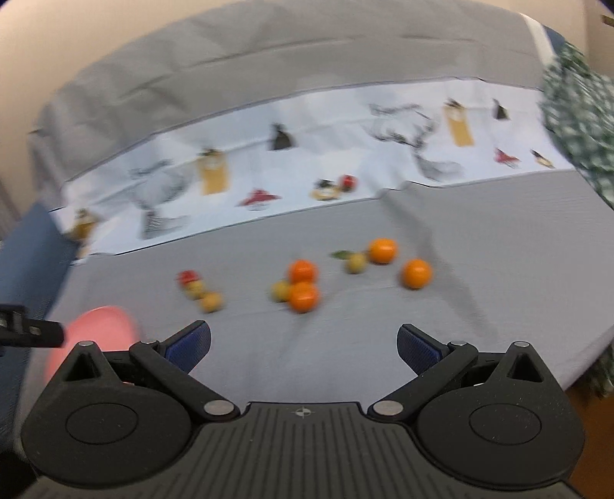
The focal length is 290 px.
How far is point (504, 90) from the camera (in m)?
0.573
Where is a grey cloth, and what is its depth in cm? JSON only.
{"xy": [235, 56], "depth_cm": 51.3}
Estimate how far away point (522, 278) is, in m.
0.327
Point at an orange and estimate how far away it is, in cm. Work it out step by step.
Pixel: (416, 274)
Endpoints: (416, 259), (416, 289)
Apparent span = 289 - 259 = 30 px
Physical span ≈ 3.8 cm
Depth = focal length * physical span / apparent span = 290 * 3.8 / 30 = 36.7 cm
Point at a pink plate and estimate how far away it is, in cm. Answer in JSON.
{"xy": [107, 326], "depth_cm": 37.4}
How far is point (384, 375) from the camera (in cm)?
28.1
